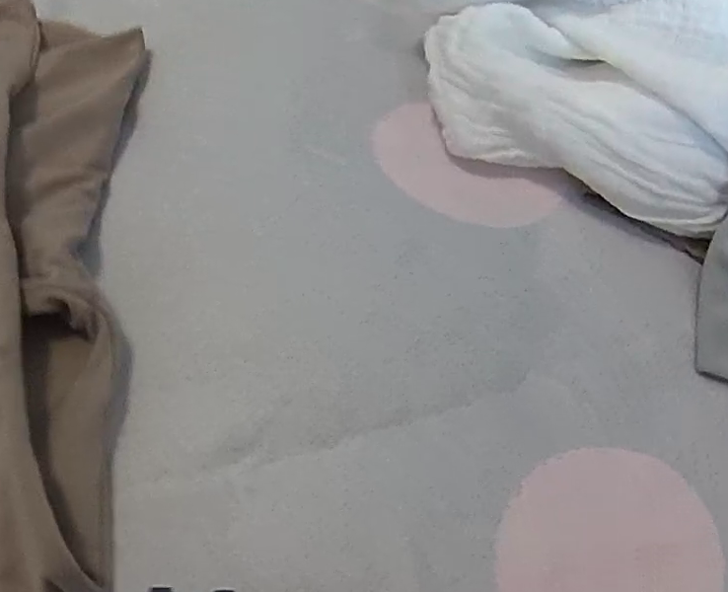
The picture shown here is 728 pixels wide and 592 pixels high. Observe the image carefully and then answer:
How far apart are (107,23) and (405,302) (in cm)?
20.1

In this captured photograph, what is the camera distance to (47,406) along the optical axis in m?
0.20

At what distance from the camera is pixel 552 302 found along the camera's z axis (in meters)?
0.24

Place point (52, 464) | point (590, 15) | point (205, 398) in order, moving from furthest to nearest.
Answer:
1. point (590, 15)
2. point (205, 398)
3. point (52, 464)

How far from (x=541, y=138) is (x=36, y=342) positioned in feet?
0.61

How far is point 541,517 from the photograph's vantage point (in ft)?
0.65

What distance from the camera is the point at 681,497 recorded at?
0.21 meters

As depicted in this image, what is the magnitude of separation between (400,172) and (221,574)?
0.16 meters

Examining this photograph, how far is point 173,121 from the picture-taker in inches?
10.91

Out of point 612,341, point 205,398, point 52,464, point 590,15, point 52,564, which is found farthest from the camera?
point 590,15

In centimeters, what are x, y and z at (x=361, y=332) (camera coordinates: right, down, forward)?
(-0.1, 1.1, 22.8)

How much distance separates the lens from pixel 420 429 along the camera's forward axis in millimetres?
211

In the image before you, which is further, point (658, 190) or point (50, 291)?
point (658, 190)

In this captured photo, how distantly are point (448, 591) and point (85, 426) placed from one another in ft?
0.36

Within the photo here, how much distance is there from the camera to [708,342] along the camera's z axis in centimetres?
23.8

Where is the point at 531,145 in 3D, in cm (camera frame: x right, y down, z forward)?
(6.2, -5.6, 26.3)

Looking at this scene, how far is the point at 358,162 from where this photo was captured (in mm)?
272

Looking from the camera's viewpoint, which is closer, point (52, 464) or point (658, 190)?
point (52, 464)

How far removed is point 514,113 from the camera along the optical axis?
26.0 centimetres

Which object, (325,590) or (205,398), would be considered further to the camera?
(205,398)

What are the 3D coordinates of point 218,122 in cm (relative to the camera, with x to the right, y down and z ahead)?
(-5.4, -6.8, 27.8)

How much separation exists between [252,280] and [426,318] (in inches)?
2.22

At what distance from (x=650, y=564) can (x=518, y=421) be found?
0.192 feet
